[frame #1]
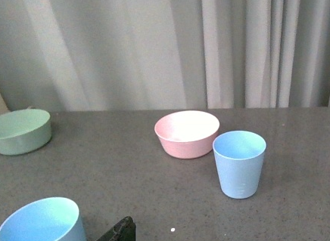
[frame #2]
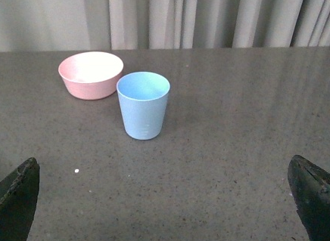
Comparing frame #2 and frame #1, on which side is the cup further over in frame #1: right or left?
Right.
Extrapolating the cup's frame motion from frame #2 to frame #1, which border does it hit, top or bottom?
Bottom.
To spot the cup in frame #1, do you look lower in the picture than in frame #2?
Yes.
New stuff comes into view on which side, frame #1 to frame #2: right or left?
Right.
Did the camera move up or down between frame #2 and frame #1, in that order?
Up.
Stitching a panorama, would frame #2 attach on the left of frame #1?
No.
